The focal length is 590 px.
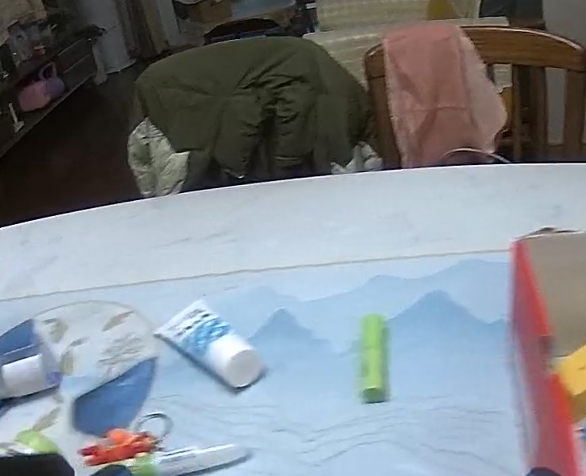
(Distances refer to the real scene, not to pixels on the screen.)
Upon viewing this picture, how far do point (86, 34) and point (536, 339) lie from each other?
4896 millimetres

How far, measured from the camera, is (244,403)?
0.447m

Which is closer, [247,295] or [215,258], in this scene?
[247,295]

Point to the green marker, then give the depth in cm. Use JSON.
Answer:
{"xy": [374, 358], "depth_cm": 43.9}

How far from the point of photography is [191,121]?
4.663ft

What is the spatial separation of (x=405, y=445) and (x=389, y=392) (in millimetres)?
51

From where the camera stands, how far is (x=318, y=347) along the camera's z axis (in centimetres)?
48.4

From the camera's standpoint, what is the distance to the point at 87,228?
29.94 inches

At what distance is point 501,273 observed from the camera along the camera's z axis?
518 millimetres

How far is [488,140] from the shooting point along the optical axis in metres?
1.219

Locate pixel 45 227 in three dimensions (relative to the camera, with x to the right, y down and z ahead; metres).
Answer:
(-0.350, -0.024, 0.798)

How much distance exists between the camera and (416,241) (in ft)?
1.926

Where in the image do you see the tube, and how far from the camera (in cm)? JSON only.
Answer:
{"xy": [210, 342], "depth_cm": 47.1}

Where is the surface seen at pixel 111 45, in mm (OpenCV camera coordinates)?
(-1541, -1677, 4744)

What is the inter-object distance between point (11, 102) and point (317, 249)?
146.21 inches

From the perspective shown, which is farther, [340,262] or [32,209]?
[32,209]

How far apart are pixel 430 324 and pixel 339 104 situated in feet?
2.930

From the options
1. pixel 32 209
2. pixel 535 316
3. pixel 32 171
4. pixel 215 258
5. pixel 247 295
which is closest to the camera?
pixel 535 316

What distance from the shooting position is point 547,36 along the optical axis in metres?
1.087
